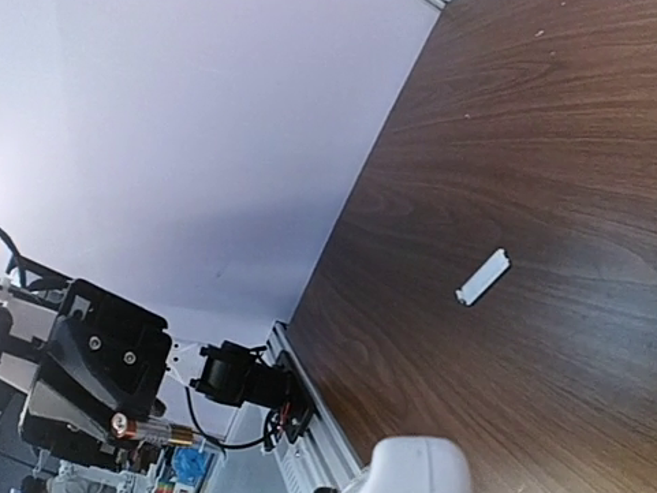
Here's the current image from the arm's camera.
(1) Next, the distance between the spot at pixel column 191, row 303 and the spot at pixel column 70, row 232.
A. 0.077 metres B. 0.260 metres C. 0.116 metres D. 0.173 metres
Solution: B
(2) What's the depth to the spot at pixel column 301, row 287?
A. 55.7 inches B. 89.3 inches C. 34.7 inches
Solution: C
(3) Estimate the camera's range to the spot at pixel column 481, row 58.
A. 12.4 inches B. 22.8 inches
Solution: B
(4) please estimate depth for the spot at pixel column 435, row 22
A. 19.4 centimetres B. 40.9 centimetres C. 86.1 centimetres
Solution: C
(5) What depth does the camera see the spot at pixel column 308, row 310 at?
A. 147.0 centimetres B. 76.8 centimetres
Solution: B
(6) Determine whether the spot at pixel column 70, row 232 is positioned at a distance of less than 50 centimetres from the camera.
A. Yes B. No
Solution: B
